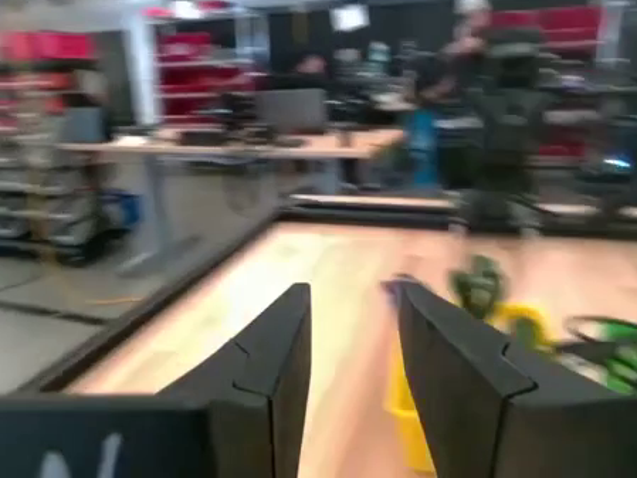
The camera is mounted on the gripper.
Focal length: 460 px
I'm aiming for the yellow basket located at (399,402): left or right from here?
Right.
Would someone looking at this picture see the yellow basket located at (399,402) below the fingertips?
Yes.
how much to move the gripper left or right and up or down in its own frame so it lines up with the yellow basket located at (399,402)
Right by 41 millimetres, down by 145 millimetres.
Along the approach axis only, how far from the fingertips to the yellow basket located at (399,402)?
136 millimetres.
